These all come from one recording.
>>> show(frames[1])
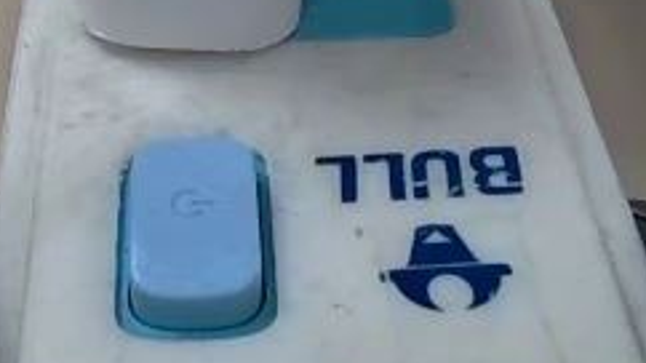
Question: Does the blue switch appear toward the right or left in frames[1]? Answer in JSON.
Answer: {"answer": "left"}

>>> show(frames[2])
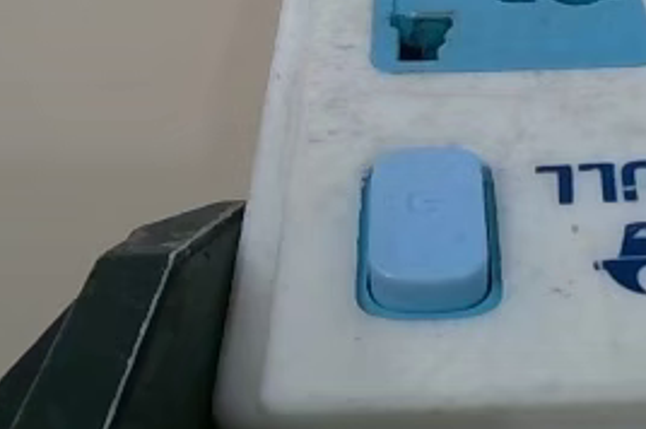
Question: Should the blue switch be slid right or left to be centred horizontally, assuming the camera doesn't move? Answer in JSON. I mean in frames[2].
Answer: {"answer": "left"}

